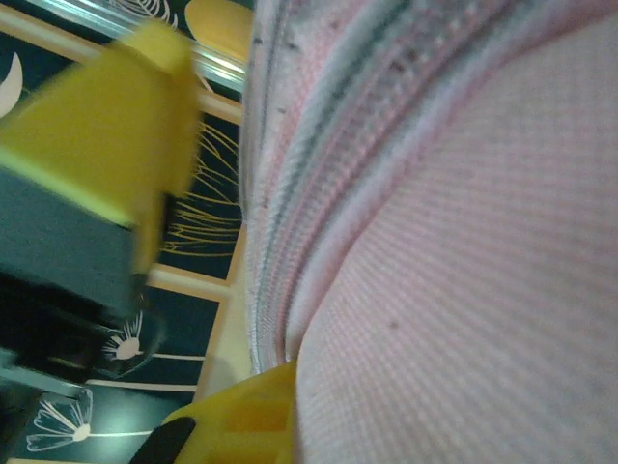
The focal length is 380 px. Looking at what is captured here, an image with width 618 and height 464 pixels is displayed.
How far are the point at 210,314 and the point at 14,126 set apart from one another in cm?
67.9

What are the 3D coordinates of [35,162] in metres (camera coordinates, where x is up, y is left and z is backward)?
(0.015, 0.057, -0.079)

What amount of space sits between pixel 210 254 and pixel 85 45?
1.421 ft

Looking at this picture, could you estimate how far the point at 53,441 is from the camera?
0.608m

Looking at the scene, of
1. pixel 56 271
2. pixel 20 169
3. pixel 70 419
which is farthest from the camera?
pixel 70 419

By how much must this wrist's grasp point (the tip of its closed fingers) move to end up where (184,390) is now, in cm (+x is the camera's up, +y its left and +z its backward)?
(-24.8, 22.9, -60.3)

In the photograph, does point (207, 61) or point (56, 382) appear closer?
point (56, 382)

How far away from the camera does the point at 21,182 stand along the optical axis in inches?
3.19

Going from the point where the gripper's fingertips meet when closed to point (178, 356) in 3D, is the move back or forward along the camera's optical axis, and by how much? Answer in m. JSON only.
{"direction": "forward", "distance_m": 0.603}

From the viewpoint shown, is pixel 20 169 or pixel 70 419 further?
pixel 70 419

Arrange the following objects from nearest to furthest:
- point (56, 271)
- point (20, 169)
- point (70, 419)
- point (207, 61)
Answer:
point (20, 169) < point (56, 271) < point (70, 419) < point (207, 61)

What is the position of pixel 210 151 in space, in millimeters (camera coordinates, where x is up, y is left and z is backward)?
(166, 194, -747)

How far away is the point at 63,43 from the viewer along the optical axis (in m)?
0.660

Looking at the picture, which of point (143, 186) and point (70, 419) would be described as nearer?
point (143, 186)

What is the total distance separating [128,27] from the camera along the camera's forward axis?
68.1cm

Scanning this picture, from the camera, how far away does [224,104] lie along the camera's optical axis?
0.764 m

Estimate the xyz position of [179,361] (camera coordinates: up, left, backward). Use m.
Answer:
(-0.229, 0.238, -0.696)

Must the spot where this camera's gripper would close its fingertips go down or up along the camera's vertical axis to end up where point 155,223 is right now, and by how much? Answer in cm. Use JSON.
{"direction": "up", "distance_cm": 3.8}

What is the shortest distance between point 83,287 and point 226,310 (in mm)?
650

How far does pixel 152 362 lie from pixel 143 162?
0.682 metres

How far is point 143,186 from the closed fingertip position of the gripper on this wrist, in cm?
6.2

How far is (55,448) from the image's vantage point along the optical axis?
609 mm

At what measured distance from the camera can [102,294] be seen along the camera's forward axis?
10.7 centimetres

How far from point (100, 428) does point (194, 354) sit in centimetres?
18.8

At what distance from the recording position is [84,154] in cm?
8.4

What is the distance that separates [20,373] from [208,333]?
63.0 cm

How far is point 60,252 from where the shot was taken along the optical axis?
0.096 metres
